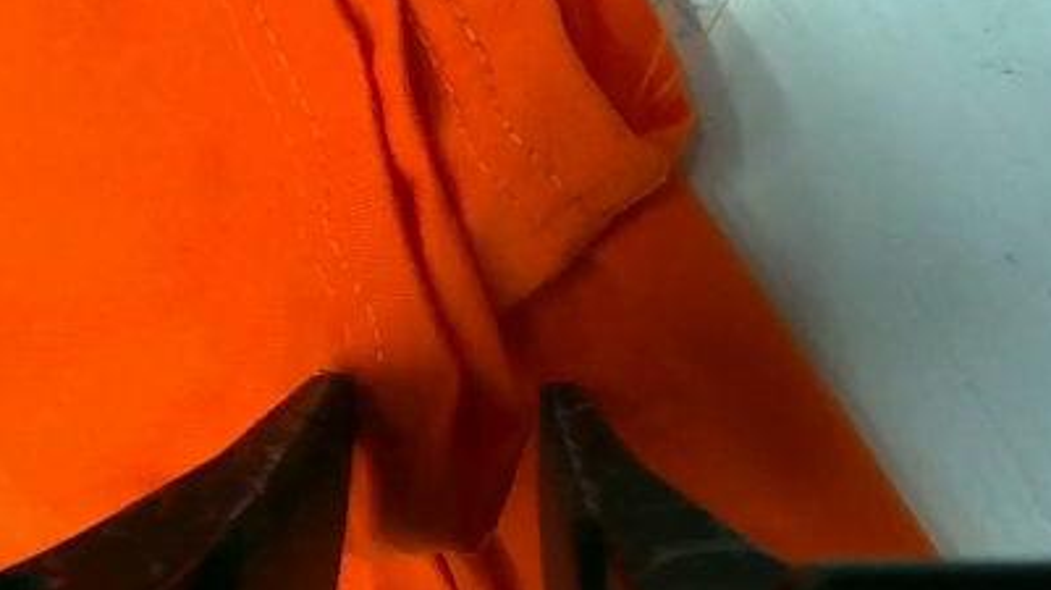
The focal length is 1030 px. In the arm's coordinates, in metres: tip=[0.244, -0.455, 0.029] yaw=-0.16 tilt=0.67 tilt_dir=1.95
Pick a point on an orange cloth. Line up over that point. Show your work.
Orange cloth: pixel (163, 43)
Going straight down, the gripper lands at: (441, 406)
Error right in the picture: about -0.044 m
Error up in the picture: about 0.051 m
Picture right, in the arm's axes = (cos(yaw), sin(yaw)) = (cos(-0.16), sin(-0.16)) = (0.987, -0.159)
Picture up, in the arm's axes = (-sin(yaw), cos(yaw)) = (0.159, 0.987)
Move = error right * picture right + error up * picture up = -0.044 * (0.987, -0.159) + 0.051 * (0.159, 0.987) = (-0.035, 0.057) m
Target = tip + move = (0.244, -0.455) + (-0.035, 0.057) = (0.209, -0.398) m
Length of the move = sqrt((-0.035)^2 + 0.057^2) = 0.067 m
Lined up before moving (within 0.02 m)? 0.067 >= 0.02, so no
